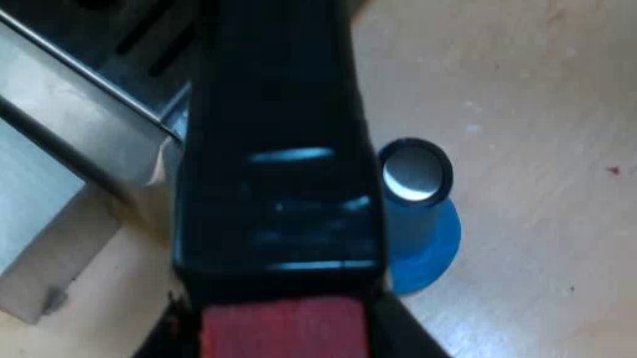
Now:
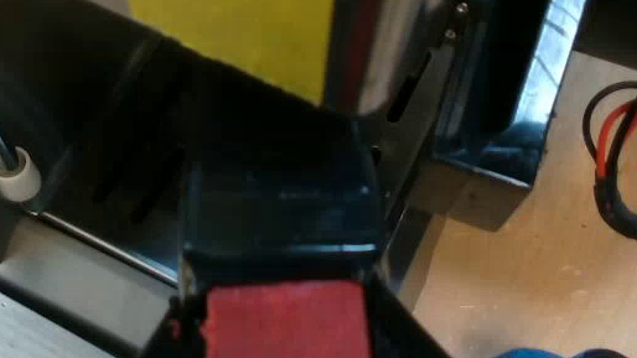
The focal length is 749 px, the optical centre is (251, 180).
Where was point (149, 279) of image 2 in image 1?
[26, 41]
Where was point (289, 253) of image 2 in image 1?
moved
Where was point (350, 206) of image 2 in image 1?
moved
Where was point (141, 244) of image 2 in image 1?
[24, 9]
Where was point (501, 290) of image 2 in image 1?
[396, 115]
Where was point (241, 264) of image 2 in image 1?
moved
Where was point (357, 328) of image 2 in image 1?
on the gripper
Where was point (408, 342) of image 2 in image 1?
on the gripper
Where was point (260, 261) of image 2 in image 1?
moved
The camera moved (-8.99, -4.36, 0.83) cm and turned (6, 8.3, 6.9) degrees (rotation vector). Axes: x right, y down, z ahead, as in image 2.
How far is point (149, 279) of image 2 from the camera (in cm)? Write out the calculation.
Match in image 1: (26, 41)
Lens distortion: small
Corrected for the turn = (26, 41) rotated by (-6, -8.3, -6.9) degrees = (-106, 151)
Disparity in x = -106 - 149 = -255 px
Pixels from centre = -106 - 251 = -357 px
Depth = (focal length * move right - pixels from centre * move ahead) / disparity = (749 * (-8.99) - (-357) * 0.83) / (-255) = (-6733.51 - (-296.31)) / (-255) = -6437.2 / (-255) = 25.2 cm
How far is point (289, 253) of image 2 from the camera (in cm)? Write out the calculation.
Match in image 1: it moved, so can't triangulate
Estimated depth ~ 9.0 cm
